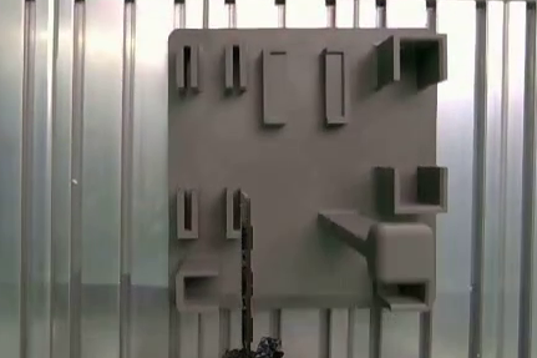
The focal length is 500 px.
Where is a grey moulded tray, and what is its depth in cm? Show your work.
Position in the image: (310, 121)
Edge pixels: (307, 30), (307, 306)
Size in the image = 306 - 30 = 276 px
Actual size ≈ 21.4 cm
Distance from the camera = focal length × actual size / size in the image = 500 × 21.4 / 276 = 38.8 cm
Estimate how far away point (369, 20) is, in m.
0.387
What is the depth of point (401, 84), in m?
0.381
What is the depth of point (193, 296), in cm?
35.9
